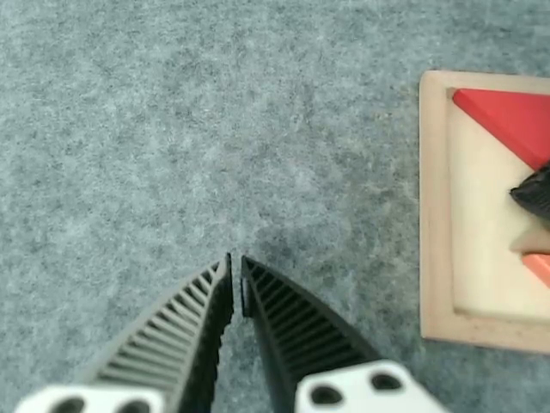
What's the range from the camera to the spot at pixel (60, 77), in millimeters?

212 mm.

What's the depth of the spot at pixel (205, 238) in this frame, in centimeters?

18.3 cm.

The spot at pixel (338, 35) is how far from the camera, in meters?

0.215 m.

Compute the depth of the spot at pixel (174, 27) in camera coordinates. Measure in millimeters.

219 mm.

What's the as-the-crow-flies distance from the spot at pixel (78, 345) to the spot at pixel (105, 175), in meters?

0.080 m.

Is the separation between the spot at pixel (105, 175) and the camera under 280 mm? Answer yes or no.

Yes.

